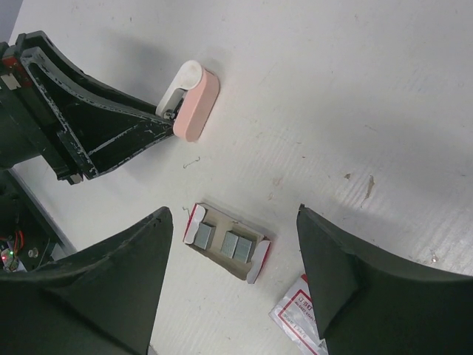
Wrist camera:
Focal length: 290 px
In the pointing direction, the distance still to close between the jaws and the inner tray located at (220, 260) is 21 millimetres.
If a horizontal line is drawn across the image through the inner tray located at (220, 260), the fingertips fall above it.
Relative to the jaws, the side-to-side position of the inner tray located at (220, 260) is 13 millimetres to the left.
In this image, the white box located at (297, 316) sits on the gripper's right.
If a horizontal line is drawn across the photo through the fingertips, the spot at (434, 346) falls below it.
